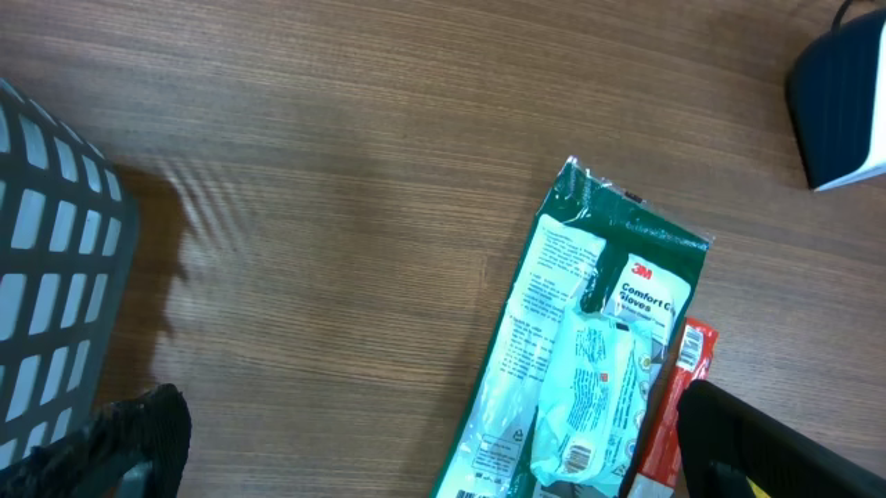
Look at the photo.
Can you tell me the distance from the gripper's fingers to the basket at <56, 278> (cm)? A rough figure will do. The gap is 20 cm.
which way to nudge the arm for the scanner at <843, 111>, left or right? The scanner at <843, 111>? right.
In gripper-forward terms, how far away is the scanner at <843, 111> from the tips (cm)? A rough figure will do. Something like 27 cm.
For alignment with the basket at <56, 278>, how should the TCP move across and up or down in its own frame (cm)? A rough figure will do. Move the gripper 17 cm to the left and 3 cm down.
